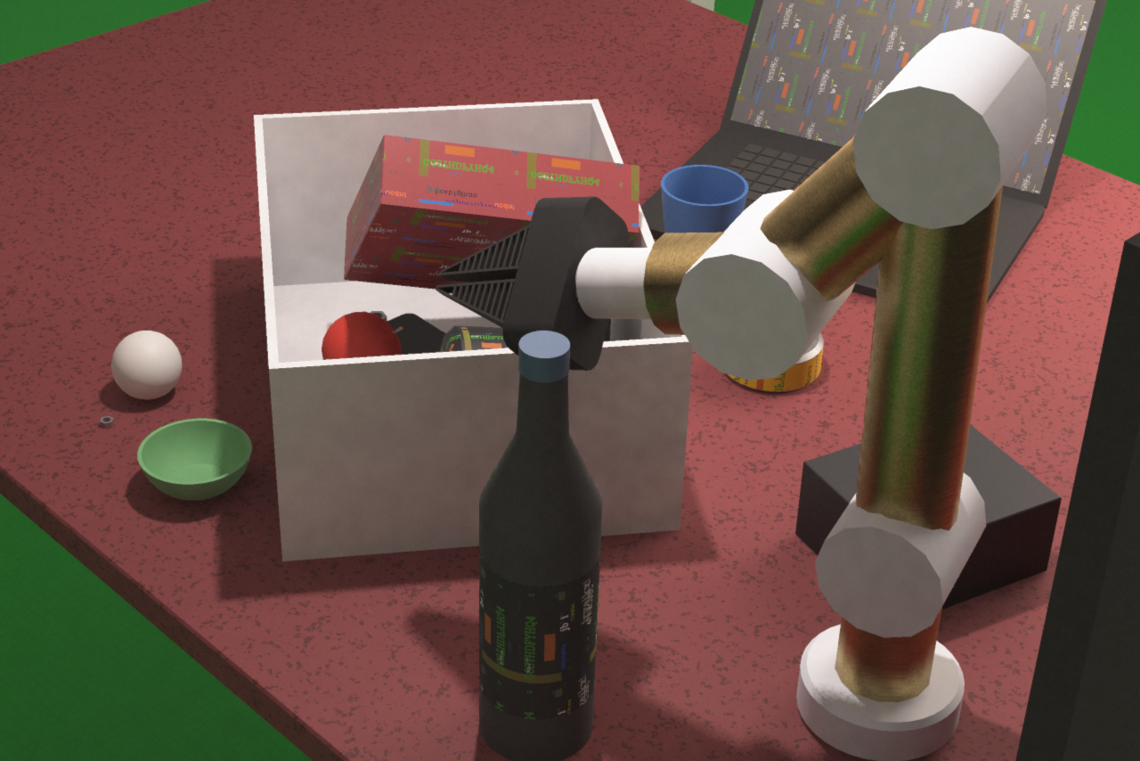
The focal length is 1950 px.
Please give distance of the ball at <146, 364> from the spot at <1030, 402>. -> 0.73m.
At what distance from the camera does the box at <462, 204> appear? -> 1.47m.
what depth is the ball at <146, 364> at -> 1.58m.
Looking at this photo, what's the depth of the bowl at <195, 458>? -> 1.54m.
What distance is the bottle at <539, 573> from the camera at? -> 1.19m.
